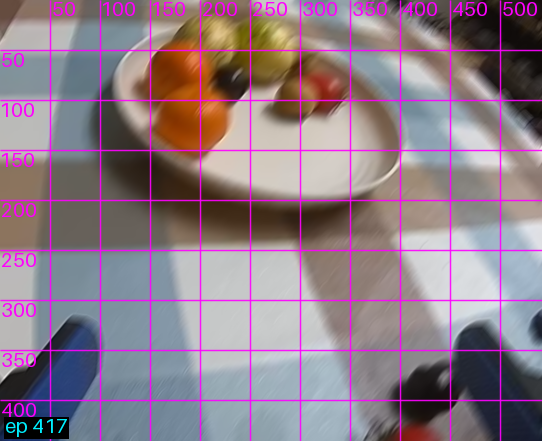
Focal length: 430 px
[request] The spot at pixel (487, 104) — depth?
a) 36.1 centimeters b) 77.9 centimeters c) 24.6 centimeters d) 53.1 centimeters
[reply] d
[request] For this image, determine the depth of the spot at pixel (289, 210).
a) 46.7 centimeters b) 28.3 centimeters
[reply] b
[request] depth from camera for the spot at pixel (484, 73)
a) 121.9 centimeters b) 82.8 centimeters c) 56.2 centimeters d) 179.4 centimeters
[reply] d
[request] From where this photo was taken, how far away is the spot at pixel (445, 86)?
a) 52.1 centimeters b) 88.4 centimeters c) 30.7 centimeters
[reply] a
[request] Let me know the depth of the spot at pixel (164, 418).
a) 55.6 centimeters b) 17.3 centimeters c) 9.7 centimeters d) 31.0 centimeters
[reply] b
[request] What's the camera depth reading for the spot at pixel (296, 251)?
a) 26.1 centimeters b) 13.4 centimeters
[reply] a
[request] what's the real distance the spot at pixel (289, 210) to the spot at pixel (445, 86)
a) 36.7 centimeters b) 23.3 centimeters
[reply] a
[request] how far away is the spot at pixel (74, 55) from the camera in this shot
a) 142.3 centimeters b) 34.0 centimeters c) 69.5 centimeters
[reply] b
